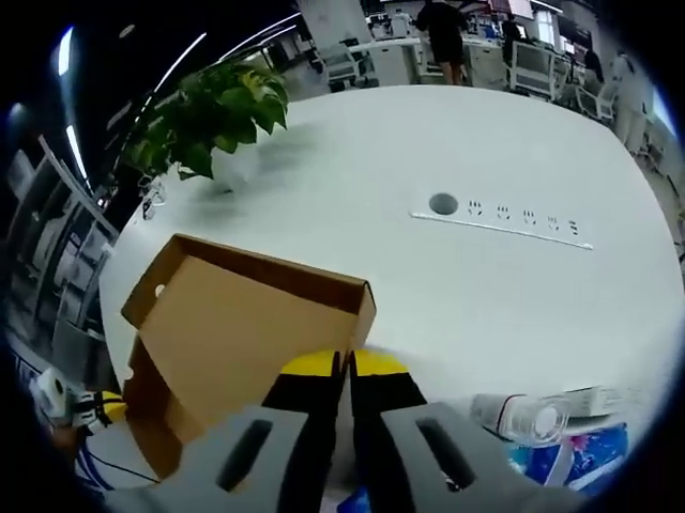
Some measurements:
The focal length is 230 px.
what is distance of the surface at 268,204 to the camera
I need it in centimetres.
40.2cm.
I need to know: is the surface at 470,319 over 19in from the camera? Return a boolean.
False
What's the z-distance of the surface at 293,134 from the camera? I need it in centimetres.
57.0cm.
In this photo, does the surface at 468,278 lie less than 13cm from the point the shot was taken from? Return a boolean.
False
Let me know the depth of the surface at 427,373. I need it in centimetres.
18.1cm.
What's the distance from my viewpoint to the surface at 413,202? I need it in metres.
0.300m.
